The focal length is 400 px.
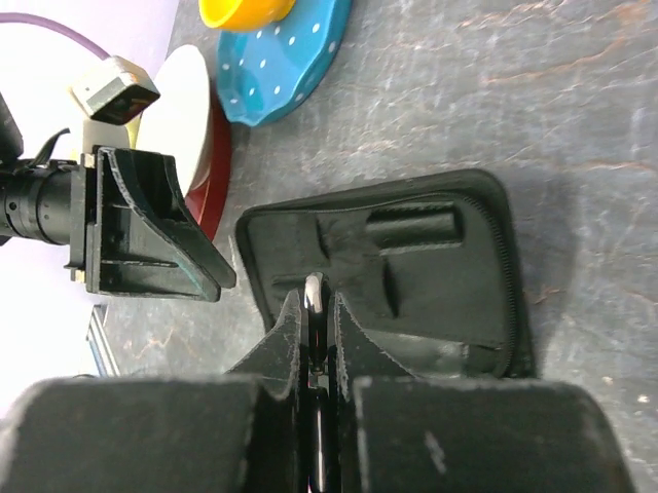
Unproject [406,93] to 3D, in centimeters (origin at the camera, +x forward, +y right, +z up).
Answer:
(27.5, 5.5, 10.6)

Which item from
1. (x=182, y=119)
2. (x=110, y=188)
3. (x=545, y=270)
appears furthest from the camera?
(x=182, y=119)

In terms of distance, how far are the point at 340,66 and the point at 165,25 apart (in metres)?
0.500

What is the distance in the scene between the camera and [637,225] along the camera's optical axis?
0.574 ft

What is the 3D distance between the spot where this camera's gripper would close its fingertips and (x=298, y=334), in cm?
4.6

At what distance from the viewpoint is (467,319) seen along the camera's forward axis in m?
0.220

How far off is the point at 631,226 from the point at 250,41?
0.384 meters

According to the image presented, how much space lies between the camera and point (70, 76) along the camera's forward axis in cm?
63.7

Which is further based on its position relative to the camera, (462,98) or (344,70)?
(344,70)

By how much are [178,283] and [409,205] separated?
0.170m

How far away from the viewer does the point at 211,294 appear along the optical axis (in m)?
0.287

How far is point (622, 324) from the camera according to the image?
6.92 inches

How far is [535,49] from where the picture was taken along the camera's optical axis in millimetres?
214

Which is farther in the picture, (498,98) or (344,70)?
(344,70)

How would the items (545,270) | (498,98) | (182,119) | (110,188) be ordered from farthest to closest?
1. (182,119)
2. (110,188)
3. (498,98)
4. (545,270)

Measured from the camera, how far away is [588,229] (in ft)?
0.619

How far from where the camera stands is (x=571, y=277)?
0.630 ft

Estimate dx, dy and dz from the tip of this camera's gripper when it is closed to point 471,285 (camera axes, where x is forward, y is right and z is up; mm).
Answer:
(70, 81, 0)

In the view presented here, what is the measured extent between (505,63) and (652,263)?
0.427ft

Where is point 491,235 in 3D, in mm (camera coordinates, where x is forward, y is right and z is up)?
(210, 86, 6)

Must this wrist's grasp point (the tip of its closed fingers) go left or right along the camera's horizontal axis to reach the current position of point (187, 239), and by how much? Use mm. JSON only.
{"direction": "left", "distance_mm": 104}

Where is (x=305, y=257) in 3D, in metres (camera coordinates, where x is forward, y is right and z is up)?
(0.307, -0.016, -0.007)

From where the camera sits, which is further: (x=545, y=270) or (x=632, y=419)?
(x=545, y=270)

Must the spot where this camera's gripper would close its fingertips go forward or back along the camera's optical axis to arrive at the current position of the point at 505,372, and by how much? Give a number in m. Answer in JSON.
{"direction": "forward", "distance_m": 0.051}

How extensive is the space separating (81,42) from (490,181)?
2.237ft

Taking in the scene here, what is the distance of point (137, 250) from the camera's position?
282mm

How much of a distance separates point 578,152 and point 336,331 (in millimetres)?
165
